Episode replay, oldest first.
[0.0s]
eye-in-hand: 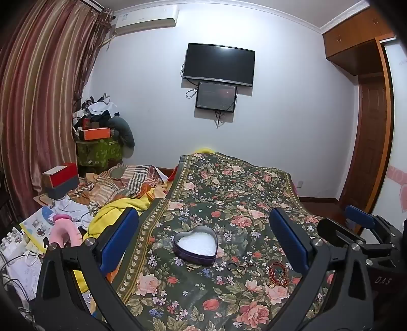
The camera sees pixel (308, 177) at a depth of 1.72 m.
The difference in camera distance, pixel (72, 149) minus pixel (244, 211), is 0.78 m.
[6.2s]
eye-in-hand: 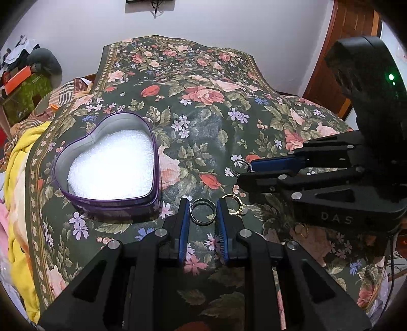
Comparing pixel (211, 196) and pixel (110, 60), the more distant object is pixel (110, 60).
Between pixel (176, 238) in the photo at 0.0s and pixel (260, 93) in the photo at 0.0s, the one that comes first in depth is pixel (176, 238) in the photo at 0.0s.
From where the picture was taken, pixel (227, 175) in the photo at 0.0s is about 0.90 m away.
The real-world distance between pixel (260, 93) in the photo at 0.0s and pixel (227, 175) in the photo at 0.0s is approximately 1.12 m.
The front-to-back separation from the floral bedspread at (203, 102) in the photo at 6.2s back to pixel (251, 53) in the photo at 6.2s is 1.12 m.
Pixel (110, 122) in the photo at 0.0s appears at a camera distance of 1.34 m.
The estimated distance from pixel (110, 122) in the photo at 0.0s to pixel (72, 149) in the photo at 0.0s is 0.55 m.
